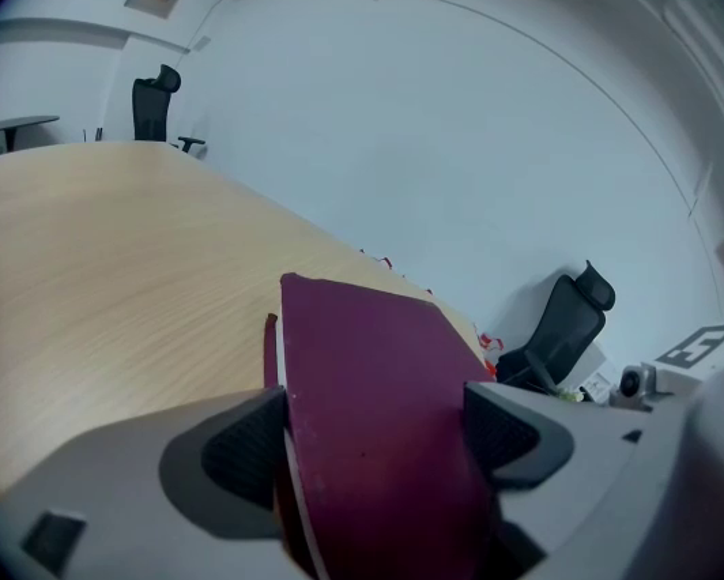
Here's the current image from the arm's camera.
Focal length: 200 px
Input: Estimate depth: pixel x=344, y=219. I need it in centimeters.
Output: 118.6 centimeters
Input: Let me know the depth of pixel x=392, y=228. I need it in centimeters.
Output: 111.2 centimeters
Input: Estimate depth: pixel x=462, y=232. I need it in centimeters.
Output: 99.6 centimeters
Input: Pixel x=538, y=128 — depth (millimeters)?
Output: 657 millimeters
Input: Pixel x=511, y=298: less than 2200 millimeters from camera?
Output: Yes
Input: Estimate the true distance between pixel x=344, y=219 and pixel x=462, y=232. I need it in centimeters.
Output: 67.3 centimeters
